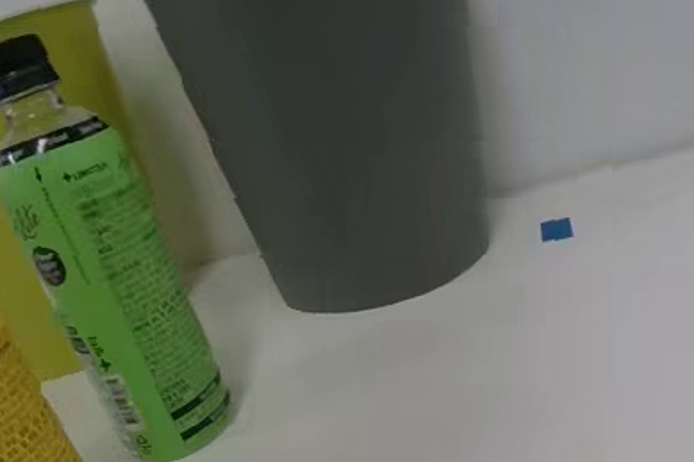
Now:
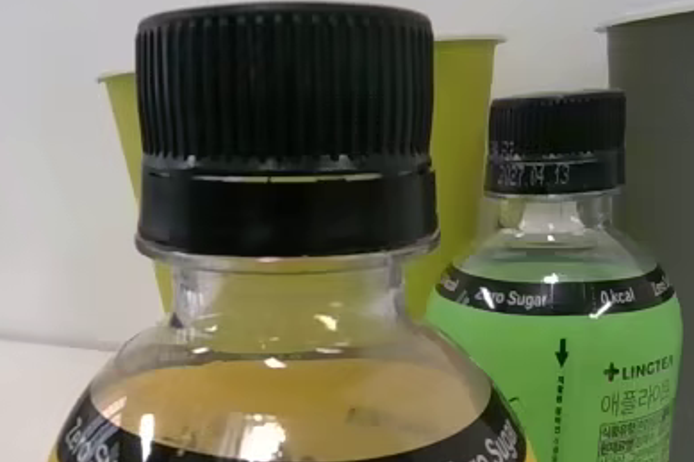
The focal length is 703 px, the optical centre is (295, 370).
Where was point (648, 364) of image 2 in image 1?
[87, 169]
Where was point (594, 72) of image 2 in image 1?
out of view
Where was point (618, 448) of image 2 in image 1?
[92, 216]
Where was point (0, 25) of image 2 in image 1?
out of view
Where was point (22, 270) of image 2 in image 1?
out of view
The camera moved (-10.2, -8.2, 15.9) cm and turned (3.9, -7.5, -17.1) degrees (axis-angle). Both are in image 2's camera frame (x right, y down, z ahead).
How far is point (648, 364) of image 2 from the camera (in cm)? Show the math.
In image 1: (87, 169)
Lens distortion: small
Without the rotation = (87, 169) rotated by (-3.9, 7.5, 17.1) degrees = (243, 187)
Parallax in x = 243 - 648 = -405 px
Pixels from centre = 243 - 295 = -52 px
Depth = (focal length * move right - pixels from centre * move ahead) / parallax = (703 * (-10.2) - (-52) * 15.9) / (-405) = (-7170.6 - (-826.8)) / (-405) = -6343.8 / (-405) = 15.7 cm
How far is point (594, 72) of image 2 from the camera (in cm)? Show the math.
In image 1: out of view, so can't triangulate
Depth by eye ~ 39.8 cm
